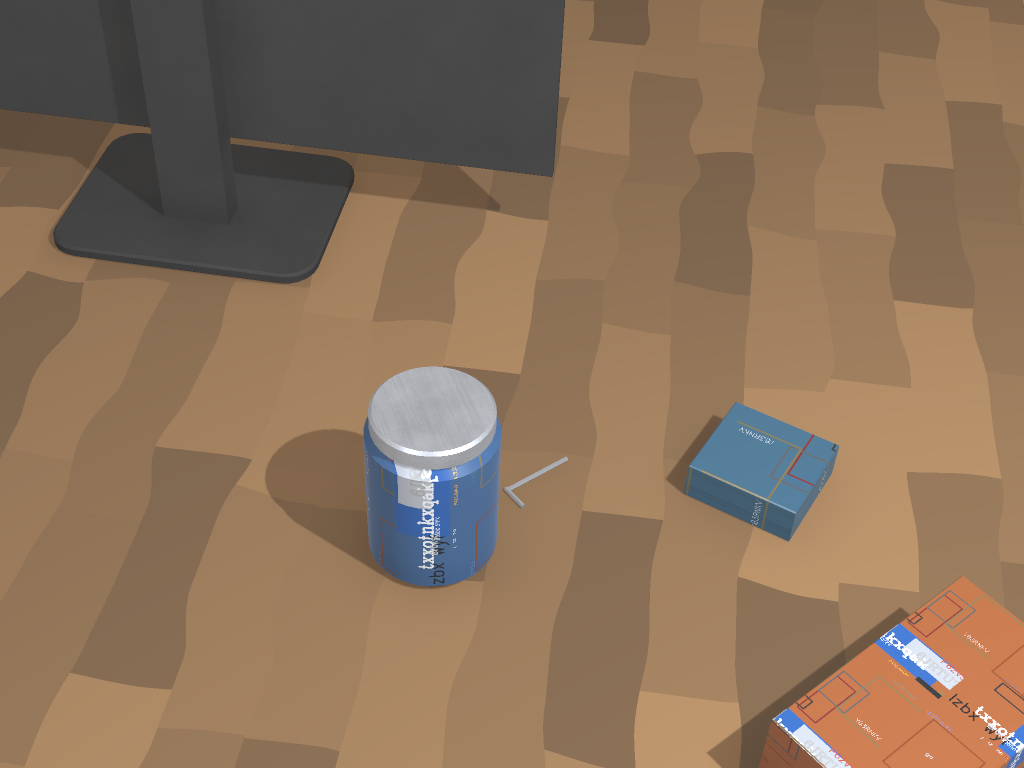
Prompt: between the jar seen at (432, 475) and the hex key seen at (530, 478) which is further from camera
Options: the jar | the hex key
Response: the hex key

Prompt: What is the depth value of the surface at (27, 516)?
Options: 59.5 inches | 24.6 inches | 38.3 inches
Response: 38.3 inches

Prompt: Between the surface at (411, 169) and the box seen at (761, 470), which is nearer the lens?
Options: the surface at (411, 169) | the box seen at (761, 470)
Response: the box seen at (761, 470)

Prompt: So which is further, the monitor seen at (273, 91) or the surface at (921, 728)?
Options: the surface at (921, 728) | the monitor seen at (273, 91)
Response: the monitor seen at (273, 91)

